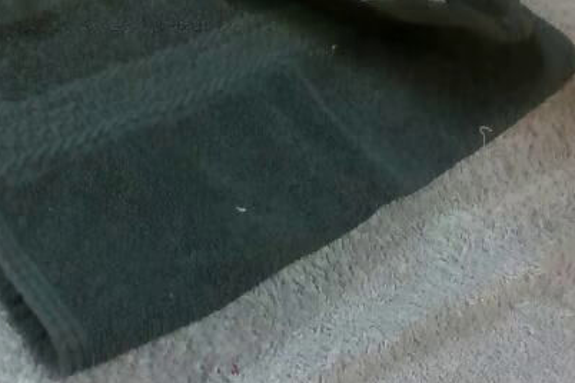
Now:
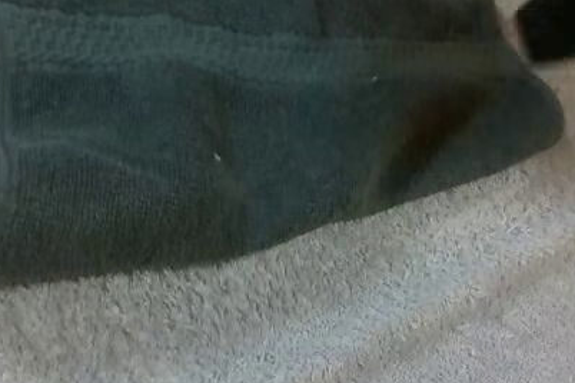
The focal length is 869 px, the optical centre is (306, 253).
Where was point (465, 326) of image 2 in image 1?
[524, 304]
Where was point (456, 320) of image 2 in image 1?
[515, 298]
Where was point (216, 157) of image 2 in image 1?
moved
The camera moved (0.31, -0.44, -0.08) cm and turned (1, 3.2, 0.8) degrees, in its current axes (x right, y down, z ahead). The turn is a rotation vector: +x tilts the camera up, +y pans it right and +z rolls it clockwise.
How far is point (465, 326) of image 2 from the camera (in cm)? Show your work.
In image 1: (524, 304)
Lens distortion: small
With the camera's turn undone = (524, 304) rotated by (-1, -3.2, -0.8) degrees = (474, 316)
Disparity in y = 316 - 326 = -10 px
Pixels from centre = 316 - 253 = 63 px
Depth = (focal length * move down - pixels from centre * move ahead) / disparity = (869 * (-0.44) - 63 * (-0.08)) / (-10) = (-382.36 - (-5.04)) / (-10) = -377.32 / (-10) = 37.7 cm
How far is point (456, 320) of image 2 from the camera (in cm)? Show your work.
In image 1: (515, 298)
Lens distortion: small
With the camera's turn undone = (515, 298) rotated by (-1, -3.2, -0.8) degrees = (465, 310)
Disparity in y = 310 - 320 = -10 px
Pixels from centre = 310 - 253 = 57 px
Depth = (focal length * move down - pixels from centre * move ahead) / disparity = (869 * (-0.44) - 57 * (-0.08)) / (-10) = (-382.36 - (-4.56)) / (-10) = -377.8 / (-10) = 37.8 cm
